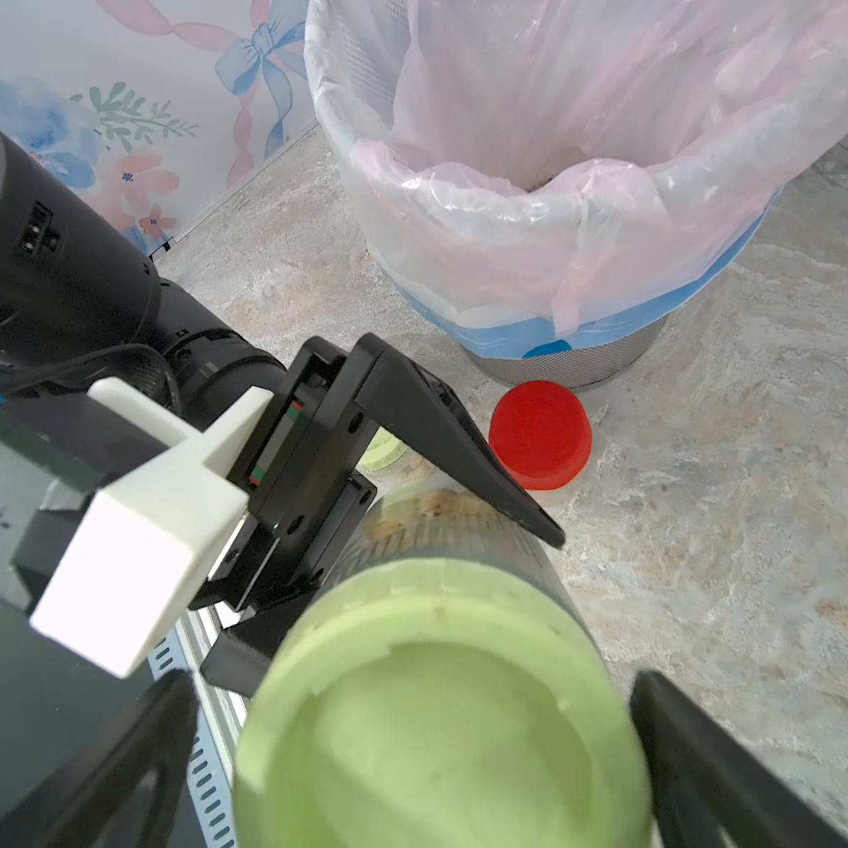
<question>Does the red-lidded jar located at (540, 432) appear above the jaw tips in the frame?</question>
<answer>yes</answer>
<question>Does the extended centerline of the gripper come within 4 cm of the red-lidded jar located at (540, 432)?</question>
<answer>no</answer>
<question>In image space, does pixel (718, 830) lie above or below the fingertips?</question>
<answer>below</answer>
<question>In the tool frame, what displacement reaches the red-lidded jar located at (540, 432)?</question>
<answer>8.1 cm to the right; 6.2 cm down; 22.7 cm forward</answer>
